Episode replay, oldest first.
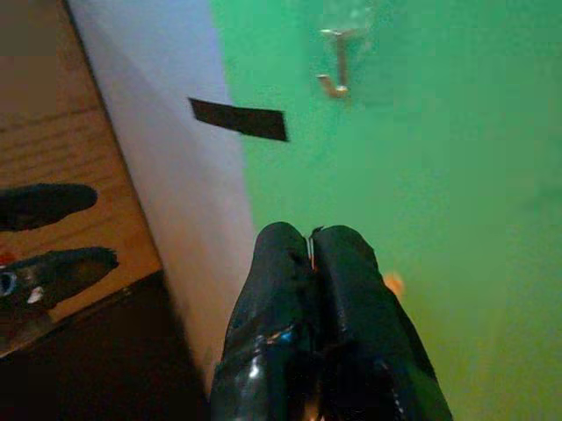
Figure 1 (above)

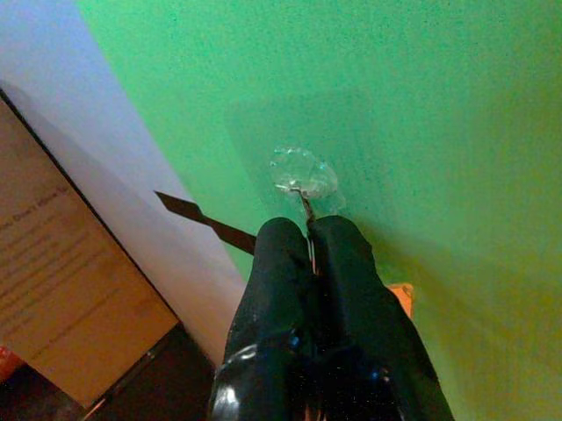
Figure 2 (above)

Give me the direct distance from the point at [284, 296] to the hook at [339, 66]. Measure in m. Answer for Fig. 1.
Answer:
Measured point to point, the point at [284, 296] and the hook at [339, 66] are 0.126 meters apart.
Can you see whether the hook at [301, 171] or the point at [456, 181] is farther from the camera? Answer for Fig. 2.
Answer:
Of the hook at [301, 171] and the point at [456, 181], the more distant from the viewpoint is the hook at [301, 171].
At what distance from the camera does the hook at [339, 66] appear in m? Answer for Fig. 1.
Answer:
Along the camera's viewing axis, the hook at [339, 66] is 0.158 meters out.
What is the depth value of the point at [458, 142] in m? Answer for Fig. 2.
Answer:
The z-distance from the camera to the point at [458, 142] is 0.070 meters.
